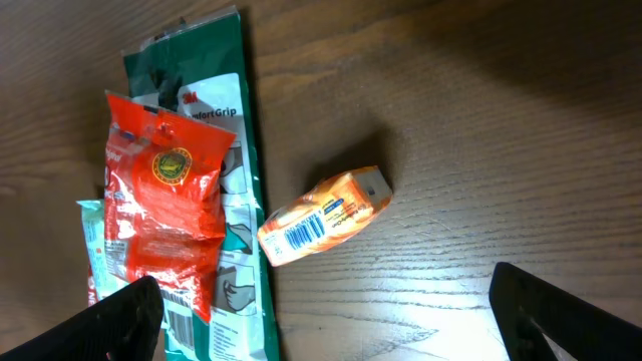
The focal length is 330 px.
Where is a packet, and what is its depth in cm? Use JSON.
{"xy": [313, 225], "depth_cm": 17.7}
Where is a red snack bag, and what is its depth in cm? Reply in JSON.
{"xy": [166, 148], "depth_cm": 22.4}
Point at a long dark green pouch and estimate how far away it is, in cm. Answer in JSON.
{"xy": [186, 65], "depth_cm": 25.4}
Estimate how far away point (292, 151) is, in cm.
23.6
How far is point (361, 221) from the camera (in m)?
0.17
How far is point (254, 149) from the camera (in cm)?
23.8
